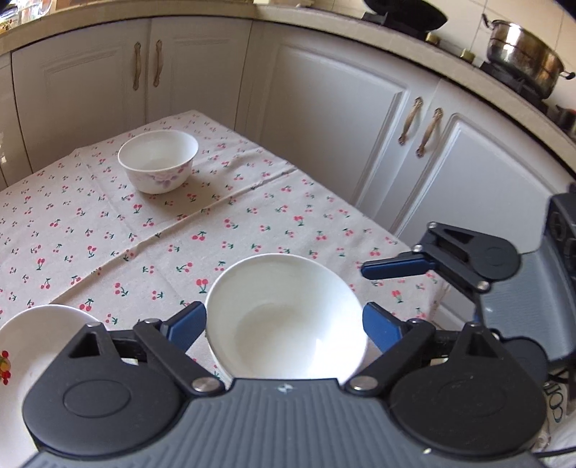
the flowered bowl at [158, 160] further than 71 centimetres from cam
A. Yes
B. No
B

Could you estimate how far pixel [273, 17] is from the camera?
A. 114 centimetres
B. 58 centimetres
B

hey which is further back, pixel [81, 235] or pixel [295, 82]
A. pixel [81, 235]
B. pixel [295, 82]
B

Please compute the straight-line distance between the flowered bowl at [158, 160] and pixel [419, 139].
A. 34 centimetres
B. 59 centimetres
B

Estimate how far from the lens pixel [387, 259] is.
A. 67 centimetres
B. 19 centimetres
C. 36 centimetres
D. 126 centimetres
B

Can you tell how far pixel [455, 201] is from the camera?
A. 36 centimetres
B. 22 centimetres
C. 14 centimetres
D. 58 centimetres
D

how far is pixel [81, 235] from pixel [455, 201] in real life
A. 246 centimetres
B. 137 centimetres
C. 76 centimetres
D. 443 centimetres
C

